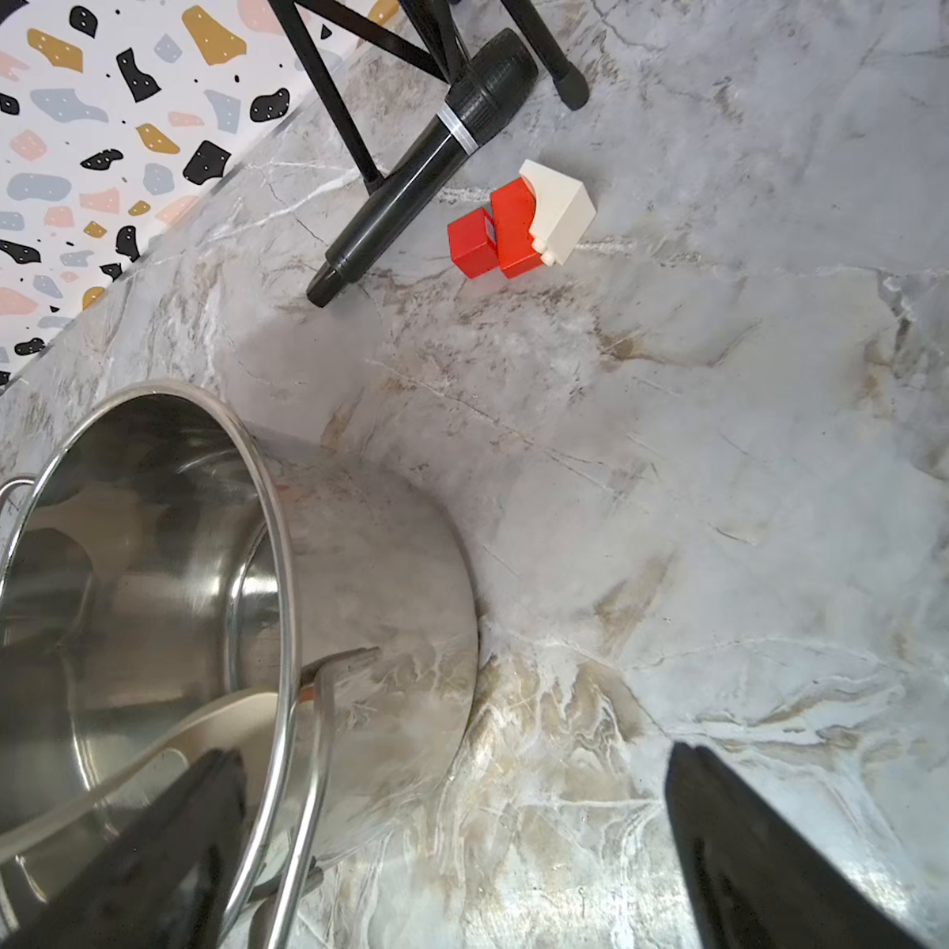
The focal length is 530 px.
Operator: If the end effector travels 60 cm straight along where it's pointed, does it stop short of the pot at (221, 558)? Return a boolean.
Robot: False
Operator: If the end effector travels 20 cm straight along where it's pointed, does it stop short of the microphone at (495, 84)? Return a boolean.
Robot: True
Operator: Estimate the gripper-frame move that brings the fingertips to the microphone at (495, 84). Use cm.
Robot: Right 2.1 cm / up 14.7 cm / forward 37.4 cm.
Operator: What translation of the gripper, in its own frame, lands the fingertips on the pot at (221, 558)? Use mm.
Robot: Left 187 mm / down 151 mm / forward 275 mm.
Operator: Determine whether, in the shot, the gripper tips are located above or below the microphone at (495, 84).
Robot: Below.
